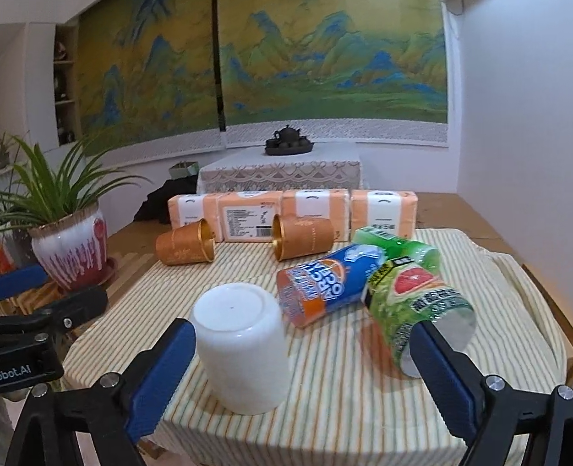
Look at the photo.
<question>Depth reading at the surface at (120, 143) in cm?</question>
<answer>199 centimetres</answer>
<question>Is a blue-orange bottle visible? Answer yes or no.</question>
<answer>yes</answer>
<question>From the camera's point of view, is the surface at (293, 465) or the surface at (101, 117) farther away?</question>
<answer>the surface at (101, 117)</answer>
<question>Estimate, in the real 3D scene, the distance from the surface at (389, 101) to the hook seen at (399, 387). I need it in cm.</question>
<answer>not in the image</answer>
